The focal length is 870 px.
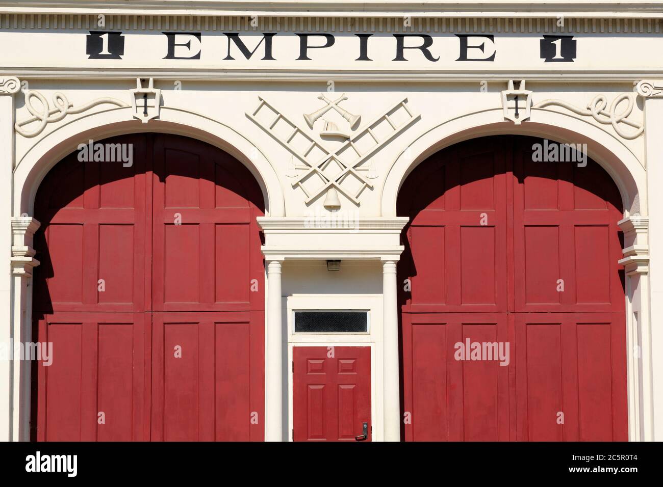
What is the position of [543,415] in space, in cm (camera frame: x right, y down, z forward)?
(323, 262, 1322)

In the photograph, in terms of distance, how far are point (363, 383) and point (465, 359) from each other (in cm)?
163

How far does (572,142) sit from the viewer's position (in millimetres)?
13523

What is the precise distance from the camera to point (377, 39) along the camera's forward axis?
13.1 metres

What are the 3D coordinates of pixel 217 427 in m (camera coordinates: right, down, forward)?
(-1.72, 2.76, 13.05)

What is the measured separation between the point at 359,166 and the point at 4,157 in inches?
205

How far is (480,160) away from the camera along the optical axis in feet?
44.9

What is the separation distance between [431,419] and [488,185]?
147 inches

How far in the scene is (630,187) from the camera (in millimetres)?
13258

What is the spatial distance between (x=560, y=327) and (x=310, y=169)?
454 cm

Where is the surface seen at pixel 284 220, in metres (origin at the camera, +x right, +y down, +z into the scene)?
(-0.68, -0.34, 12.75)

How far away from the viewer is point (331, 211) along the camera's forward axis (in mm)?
12938

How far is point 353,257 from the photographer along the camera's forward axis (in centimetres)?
1277

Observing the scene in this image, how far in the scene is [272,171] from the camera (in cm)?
1297

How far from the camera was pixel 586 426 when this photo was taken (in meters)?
13.2

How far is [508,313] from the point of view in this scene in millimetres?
13352

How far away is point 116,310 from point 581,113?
25.1 feet
